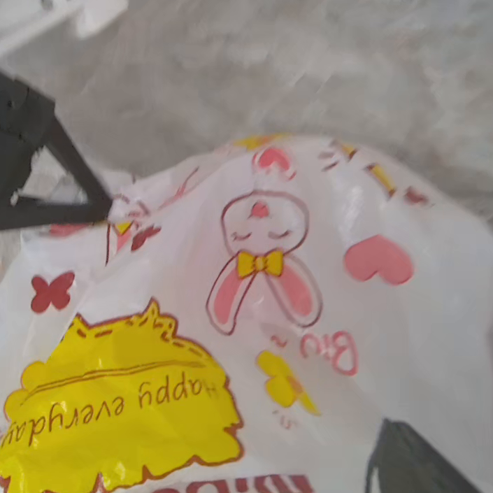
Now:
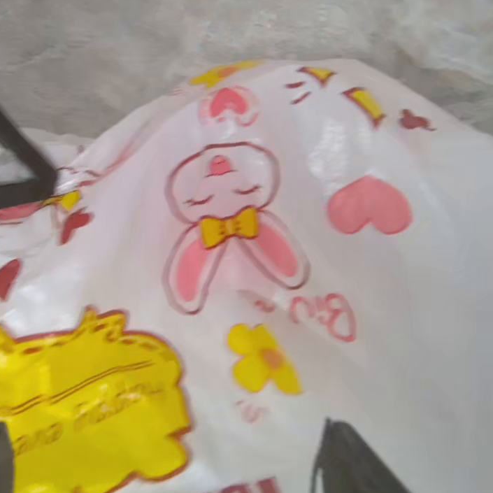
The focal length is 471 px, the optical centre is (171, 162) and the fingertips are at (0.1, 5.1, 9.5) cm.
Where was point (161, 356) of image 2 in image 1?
[208, 362]
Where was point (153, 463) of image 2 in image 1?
[209, 450]
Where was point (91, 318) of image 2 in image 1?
[153, 312]
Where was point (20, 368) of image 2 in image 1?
[92, 349]
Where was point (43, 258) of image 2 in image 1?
[99, 269]
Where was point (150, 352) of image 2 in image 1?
[198, 357]
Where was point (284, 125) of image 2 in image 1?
[316, 184]
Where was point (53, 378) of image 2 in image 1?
[121, 358]
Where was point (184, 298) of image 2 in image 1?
[220, 320]
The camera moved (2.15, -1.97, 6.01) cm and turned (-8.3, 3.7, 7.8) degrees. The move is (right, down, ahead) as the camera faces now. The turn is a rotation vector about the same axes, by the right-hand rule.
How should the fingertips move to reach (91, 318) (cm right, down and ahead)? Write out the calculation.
In image 1: (153, 312)
Lens distortion: small
Corrected for the turn = (153, 312) rotated by (8.3, -3.7, -7.8) degrees = (139, 243)
Parallax in y = 243 - 318 = -75 px
Pixels from centre = 243 - 162 = 81 px
Depth = (focal length * move down - pixels from centre * move ahead) / parallax = (471 * (-1.97) - 81 * 6.01) / (-75) = (-927.87 - 486.81) / (-75) = -1414.68 / (-75) = 18.9 cm
Right of the camera ≈ -3.2 cm
Down from the camera ≈ 5.8 cm
From the fingertips = (right, down, depth) - fingertips = (-3.2, 5.8, 18.9) - (0.1, 5.1, 9.5) = (-3.3, 0.7, 9.4) cm
If I closed now, would that point be between the fingertips? no
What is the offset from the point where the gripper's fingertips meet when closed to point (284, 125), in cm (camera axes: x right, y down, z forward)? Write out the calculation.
In image 1: (316, 184)
Lens distortion: small, but non-square pixels can throw off triangulation
Depth by eye ≈ 20.3 cm
Right of the camera = (x - centre x) * depth / focal length = (284 - 171) * 20.3 / 471 = 4.9 cm
Down from the camera = (y - centre y) * depth / focal length = (125 - 162) * 20.3 / 471 = -1.6 cm
From the fingertips = (right, down, depth) - fingertips = (4.9, -1.6, 20.3) - (0.1, 5.1, 9.5) = (4.8, -6.7, 10.8) cm
If I closed now, would that point be between the fingertips? no
